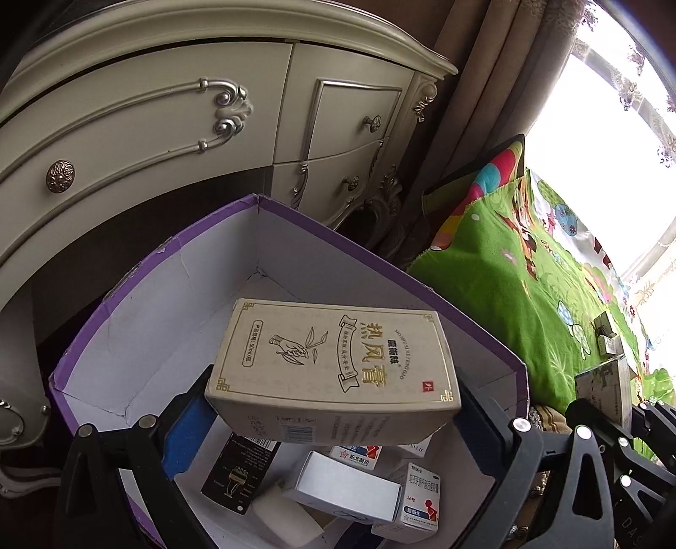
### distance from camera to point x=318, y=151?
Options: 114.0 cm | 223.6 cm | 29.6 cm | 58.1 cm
29.6 cm

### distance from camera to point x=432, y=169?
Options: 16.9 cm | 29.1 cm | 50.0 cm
50.0 cm

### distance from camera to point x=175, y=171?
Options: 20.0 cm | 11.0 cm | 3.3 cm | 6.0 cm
20.0 cm

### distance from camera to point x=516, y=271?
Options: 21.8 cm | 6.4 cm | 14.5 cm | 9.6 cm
21.8 cm

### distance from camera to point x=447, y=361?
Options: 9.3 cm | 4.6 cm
9.3 cm

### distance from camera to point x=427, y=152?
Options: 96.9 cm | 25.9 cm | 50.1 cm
50.1 cm

